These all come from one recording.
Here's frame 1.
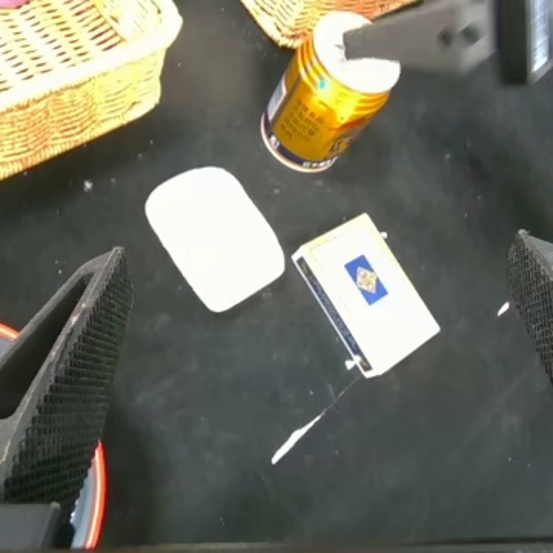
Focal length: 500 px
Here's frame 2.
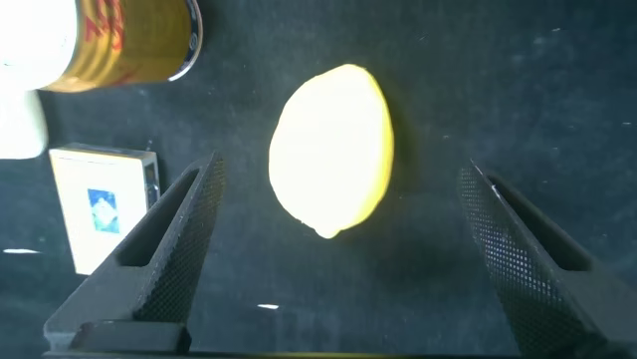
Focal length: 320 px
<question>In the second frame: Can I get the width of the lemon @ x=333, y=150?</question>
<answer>2.6 inches</answer>
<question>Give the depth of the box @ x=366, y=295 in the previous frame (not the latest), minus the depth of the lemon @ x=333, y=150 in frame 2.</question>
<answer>6.7 inches</answer>
